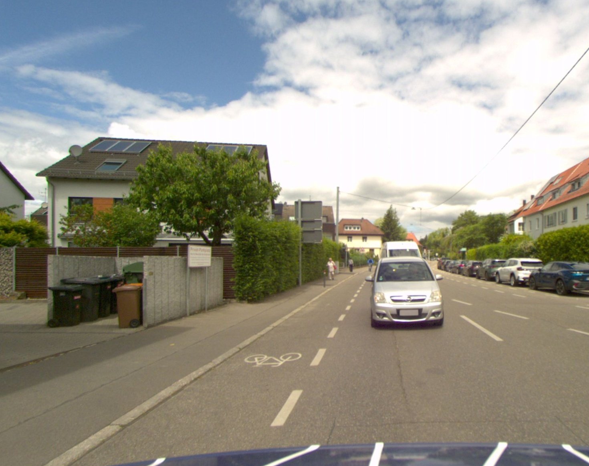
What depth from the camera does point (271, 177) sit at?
3473cm

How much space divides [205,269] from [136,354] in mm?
4209

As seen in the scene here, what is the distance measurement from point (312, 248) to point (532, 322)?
49.2ft

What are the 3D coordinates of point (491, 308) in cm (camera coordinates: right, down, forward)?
(632, 242, 1047)

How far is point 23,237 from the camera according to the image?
16658mm

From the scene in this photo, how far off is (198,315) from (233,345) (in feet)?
12.7

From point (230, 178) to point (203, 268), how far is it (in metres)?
3.57

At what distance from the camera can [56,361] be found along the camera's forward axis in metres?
6.88

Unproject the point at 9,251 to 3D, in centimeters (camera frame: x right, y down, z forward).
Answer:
(-963, 77, 1564)

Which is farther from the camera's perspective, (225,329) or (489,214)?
(489,214)

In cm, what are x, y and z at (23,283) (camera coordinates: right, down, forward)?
(-912, 188, 1536)

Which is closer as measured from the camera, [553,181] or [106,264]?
[106,264]

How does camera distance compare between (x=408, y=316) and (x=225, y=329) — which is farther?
(x=225, y=329)

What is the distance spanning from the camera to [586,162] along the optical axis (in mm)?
38489

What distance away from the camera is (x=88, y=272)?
1176cm

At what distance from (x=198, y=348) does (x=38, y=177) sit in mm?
23826

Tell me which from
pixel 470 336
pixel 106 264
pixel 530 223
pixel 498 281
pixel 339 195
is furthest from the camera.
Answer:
pixel 530 223

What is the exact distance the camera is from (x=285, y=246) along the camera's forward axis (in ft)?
53.6

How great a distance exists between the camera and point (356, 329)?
336 inches

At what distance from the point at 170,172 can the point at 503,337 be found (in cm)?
1213

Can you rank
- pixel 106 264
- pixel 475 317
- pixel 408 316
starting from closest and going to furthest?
pixel 408 316 → pixel 475 317 → pixel 106 264

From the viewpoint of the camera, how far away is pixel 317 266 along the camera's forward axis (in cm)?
2385

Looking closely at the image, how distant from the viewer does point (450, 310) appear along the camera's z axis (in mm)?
10603
